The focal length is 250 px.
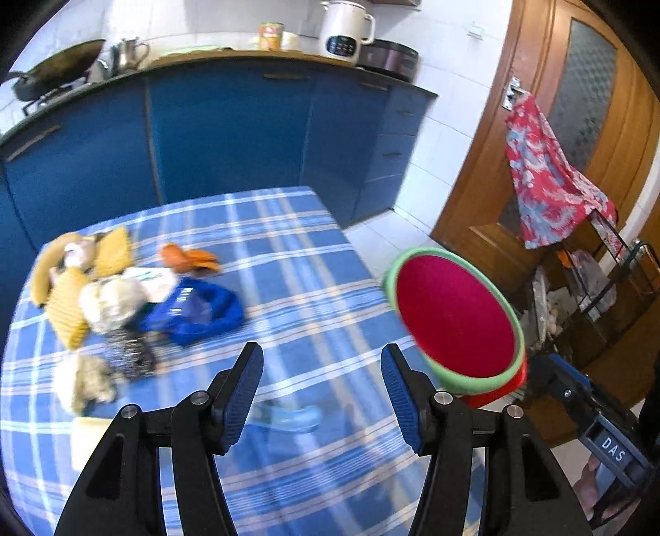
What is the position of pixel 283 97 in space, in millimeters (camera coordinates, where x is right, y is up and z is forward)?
(-113, 508, 564)

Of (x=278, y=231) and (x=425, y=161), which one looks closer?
(x=278, y=231)

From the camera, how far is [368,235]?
1301mm

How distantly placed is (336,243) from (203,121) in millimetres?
466

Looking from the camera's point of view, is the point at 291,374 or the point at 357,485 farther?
the point at 291,374

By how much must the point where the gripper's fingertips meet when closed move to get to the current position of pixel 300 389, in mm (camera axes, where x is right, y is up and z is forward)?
(-21, -59, 76)

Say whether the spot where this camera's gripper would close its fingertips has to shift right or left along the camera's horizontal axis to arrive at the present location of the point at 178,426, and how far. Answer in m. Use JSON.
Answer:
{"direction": "left", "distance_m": 0.043}

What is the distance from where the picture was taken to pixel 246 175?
0.674 m

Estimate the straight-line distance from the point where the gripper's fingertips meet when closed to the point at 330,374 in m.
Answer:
0.102

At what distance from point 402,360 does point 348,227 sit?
4.084ft

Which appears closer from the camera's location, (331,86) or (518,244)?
(331,86)

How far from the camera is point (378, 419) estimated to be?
19.6 centimetres

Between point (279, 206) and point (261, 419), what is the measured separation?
0.309 meters

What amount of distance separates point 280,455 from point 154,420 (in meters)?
0.137

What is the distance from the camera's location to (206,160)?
1.802 feet

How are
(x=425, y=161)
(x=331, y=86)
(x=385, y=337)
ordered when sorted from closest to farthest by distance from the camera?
(x=385, y=337)
(x=331, y=86)
(x=425, y=161)

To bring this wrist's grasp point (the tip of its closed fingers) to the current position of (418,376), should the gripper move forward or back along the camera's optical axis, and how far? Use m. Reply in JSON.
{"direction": "back", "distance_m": 0.041}

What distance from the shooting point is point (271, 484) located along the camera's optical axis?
0.146 m

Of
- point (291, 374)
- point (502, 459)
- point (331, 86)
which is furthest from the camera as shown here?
point (331, 86)

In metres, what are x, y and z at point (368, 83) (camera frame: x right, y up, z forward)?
(0.156, 0.708, 0.694)

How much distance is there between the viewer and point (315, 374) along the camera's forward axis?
217 millimetres

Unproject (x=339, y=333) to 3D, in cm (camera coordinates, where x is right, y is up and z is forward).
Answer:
(1.5, -5.2, 25.1)

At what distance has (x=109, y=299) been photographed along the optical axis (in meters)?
0.163

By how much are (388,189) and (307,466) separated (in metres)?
1.374

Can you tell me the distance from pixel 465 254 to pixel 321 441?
136.2 centimetres

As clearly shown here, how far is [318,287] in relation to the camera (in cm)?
28.6

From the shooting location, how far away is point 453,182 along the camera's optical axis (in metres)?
1.144
